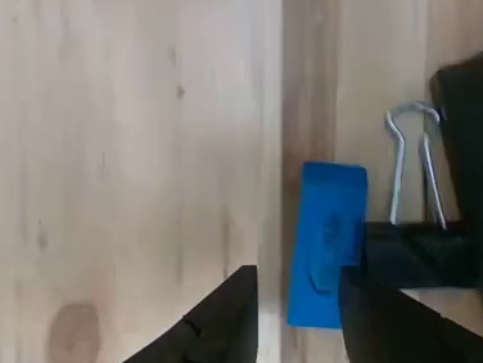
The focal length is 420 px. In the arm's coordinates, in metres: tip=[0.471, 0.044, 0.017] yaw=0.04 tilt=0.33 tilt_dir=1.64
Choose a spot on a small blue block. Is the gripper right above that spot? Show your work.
Small blue block: at (324, 242)
Spot straight below the gripper: (299, 271)
Gap right in the image ≈ 0.007 m
Gap up in the image ≈ 0.009 m
Image right, in the arm's axes = (cos(yaw), sin(yaw)) = (cos(0.04), sin(0.04)) = (0.999, 0.040)
Image up, in the arm's axes = (-sin(yaw), cos(yaw)) = (-0.040, 0.999)
Move = gap right × image right + gap up × image up = 0.007 × (0.999, 0.040) + 0.009 × (-0.040, 0.999) = (0.007, 0.009) m
Target = tip + move = (0.471, 0.044) + (0.007, 0.009) = (0.478, 0.053) m
Length of the move = √(0.007² + 0.009²) = 0.011 m
Lined up (within 0.02 m)? 0.011 < 0.02, so yes
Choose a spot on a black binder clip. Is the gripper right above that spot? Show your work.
Black binder clip: at (411, 252)
Spot straight below the gripper: (299, 271)
Gap right in the image ≈ 0.032 m
Gap up in the image ≈ 0.006 m
Image right, in the arm's axes = (cos(yaw), sin(yaw)) = (cos(0.04), sin(0.04)) = (0.999, 0.040)
Image up, in the arm's axes = (-sin(yaw), cos(yaw)) = (-0.040, 0.999)
Move = gap right × image right + gap up × image up = 0.032 × (0.999, 0.040) + 0.006 × (-0.040, 0.999) = (0.032, 0.007) m
Target = tip + move = (0.471, 0.044) + (0.032, 0.007) = (0.503, 0.051) m
Length of the move = √(0.032² + 0.007²) = 0.033 m
Lined up (within 0.02 m)? 0.033 ≥ 0.02, so no
